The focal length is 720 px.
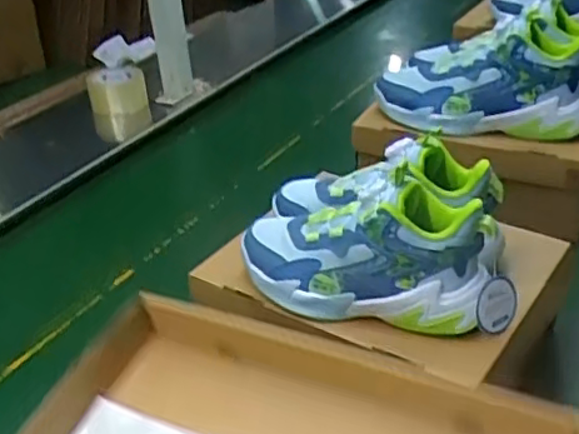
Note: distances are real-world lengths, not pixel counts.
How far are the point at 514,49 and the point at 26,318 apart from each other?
76.5cm

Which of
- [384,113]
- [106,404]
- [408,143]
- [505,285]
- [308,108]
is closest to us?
[106,404]

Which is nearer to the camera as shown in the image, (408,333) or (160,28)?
(408,333)

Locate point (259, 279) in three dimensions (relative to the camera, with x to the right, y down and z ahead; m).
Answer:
(-0.028, 0.058, 0.675)

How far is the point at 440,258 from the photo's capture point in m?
0.59

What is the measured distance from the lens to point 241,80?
4.181 ft

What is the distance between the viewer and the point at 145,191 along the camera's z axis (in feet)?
3.99

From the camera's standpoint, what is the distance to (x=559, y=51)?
923 millimetres

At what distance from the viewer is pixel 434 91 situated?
97.3 cm

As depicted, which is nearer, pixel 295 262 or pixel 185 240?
pixel 295 262

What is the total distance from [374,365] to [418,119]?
575 millimetres

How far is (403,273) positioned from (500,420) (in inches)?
7.43

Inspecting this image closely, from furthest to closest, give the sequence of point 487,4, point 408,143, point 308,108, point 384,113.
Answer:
point 487,4, point 308,108, point 384,113, point 408,143

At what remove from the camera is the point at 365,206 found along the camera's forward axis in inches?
23.84

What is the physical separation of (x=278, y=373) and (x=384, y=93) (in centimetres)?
59.7

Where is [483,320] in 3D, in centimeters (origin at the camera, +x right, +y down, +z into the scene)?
(16.5, 8.8, 60.8)

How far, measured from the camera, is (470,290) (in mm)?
600

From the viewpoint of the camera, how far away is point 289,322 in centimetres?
66.1

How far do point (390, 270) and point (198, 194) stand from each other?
778 millimetres

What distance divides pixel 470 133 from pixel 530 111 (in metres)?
0.08

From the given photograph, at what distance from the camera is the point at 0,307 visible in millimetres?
1022

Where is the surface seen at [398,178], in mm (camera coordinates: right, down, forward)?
(91, -33, 603)
